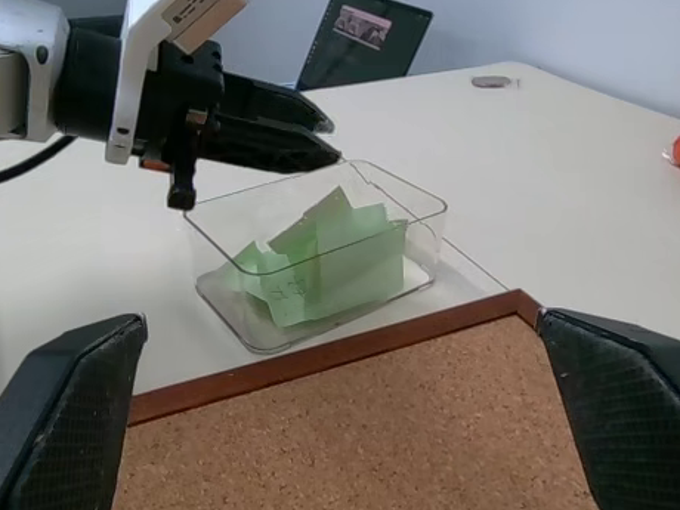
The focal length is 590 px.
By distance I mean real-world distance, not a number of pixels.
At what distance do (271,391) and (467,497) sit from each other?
0.107 m

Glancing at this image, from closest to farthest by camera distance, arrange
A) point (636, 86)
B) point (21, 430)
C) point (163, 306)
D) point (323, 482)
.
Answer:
1. point (21, 430)
2. point (323, 482)
3. point (163, 306)
4. point (636, 86)

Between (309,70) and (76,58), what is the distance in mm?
1043

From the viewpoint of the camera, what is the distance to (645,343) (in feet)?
0.262

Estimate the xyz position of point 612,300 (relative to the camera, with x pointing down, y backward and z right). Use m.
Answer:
(0.030, -0.381, 0.172)

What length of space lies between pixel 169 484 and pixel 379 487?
3.58 inches

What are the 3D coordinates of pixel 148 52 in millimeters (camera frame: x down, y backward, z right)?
(-87, -243, -82)

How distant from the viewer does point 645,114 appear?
70.8cm

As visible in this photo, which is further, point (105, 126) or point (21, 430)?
point (105, 126)

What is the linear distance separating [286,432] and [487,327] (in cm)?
14.0

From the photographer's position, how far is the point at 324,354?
1.043ft

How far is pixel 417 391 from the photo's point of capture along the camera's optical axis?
29.6cm

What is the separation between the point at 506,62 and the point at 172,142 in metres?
0.740

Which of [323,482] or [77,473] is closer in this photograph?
[77,473]

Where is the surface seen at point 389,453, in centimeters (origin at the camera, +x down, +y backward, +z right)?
(9.0, -26.0, 2.2)

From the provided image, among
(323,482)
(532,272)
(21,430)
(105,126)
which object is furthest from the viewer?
(532,272)

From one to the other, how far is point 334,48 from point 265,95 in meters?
0.921

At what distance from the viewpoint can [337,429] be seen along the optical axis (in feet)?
0.891

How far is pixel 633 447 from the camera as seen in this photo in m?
0.078

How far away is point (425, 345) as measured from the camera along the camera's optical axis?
1.078 feet

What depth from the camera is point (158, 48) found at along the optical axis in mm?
249

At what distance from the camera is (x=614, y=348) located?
0.274 feet

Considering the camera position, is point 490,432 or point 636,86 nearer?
point 490,432
